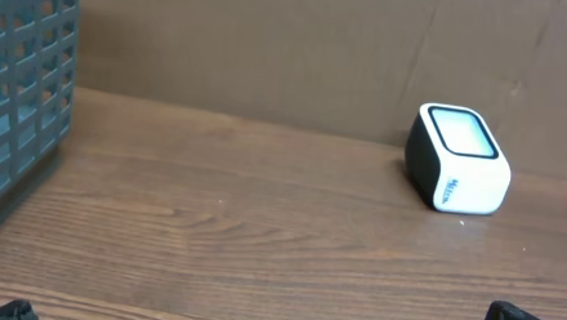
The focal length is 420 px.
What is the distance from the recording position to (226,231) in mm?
375

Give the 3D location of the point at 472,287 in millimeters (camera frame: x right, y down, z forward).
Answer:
(169, 115, 383)

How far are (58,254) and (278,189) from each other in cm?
23.0

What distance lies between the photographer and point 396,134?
2.048 feet

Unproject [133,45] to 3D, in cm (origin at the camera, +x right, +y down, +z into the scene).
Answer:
(-21.0, -15.9, 57.7)

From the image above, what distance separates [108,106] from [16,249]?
0.29 metres

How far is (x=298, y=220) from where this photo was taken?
1.363ft

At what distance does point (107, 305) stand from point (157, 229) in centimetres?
9.1

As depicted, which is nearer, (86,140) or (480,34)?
(86,140)

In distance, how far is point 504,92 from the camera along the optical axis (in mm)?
592

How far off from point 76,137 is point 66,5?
0.17 m

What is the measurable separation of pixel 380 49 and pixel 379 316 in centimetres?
36.7

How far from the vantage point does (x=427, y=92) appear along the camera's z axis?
59.4cm

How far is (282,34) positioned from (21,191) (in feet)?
1.21

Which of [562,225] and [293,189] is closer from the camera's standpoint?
[293,189]

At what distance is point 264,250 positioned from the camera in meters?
0.36

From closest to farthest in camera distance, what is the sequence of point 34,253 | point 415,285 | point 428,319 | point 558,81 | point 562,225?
point 34,253
point 428,319
point 415,285
point 562,225
point 558,81

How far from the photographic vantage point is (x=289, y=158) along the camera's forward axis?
0.53 meters

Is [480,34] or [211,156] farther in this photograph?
[480,34]

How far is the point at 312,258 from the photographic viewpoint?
1.210ft

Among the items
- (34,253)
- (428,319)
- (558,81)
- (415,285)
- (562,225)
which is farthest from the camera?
(558,81)

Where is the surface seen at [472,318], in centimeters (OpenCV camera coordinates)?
(15.4, 13.0, 34.7)

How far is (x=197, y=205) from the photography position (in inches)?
15.73
